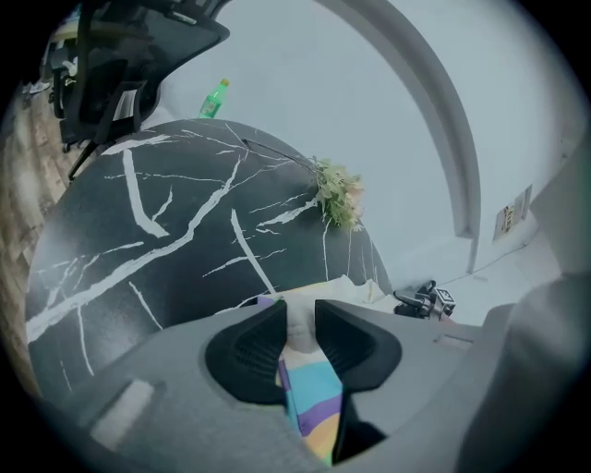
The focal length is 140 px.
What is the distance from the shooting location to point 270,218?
17.2 cm

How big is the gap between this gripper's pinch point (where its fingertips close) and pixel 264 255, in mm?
60

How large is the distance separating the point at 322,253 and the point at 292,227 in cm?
7.0

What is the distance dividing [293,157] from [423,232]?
1.164 meters

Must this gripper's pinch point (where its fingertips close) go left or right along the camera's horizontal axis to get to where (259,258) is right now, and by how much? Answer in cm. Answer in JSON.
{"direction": "left", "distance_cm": 4.7}

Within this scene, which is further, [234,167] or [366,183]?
[366,183]

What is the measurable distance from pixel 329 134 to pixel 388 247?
37.81 inches

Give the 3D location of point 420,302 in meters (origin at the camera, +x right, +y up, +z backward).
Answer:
(0.325, -0.189, -0.277)

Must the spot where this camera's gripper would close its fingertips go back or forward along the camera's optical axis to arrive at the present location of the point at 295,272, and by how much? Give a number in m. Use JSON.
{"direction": "forward", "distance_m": 0.051}

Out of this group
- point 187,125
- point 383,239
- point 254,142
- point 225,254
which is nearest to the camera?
point 225,254

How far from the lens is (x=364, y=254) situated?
40.8 centimetres

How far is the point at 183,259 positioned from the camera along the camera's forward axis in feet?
0.272

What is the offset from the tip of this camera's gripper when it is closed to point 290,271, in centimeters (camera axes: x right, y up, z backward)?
(-1.7, 0.8, -4.6)

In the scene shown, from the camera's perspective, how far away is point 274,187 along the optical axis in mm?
215

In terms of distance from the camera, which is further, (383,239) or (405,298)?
(383,239)

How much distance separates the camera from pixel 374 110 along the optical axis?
505mm

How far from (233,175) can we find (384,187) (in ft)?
2.846

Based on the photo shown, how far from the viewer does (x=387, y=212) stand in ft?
2.804

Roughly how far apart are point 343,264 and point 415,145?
821 mm

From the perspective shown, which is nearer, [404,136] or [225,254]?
[225,254]

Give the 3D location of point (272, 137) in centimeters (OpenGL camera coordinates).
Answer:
(-6.7, 24.8, -32.3)

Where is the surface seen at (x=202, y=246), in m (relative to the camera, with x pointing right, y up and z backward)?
(-0.076, -0.012, -0.098)

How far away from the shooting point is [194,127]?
0.140m

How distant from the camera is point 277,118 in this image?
601mm

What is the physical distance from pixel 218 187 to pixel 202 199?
25mm

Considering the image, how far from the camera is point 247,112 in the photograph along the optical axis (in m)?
0.586

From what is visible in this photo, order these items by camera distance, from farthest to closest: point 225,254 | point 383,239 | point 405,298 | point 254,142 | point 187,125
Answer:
point 383,239, point 405,298, point 254,142, point 187,125, point 225,254
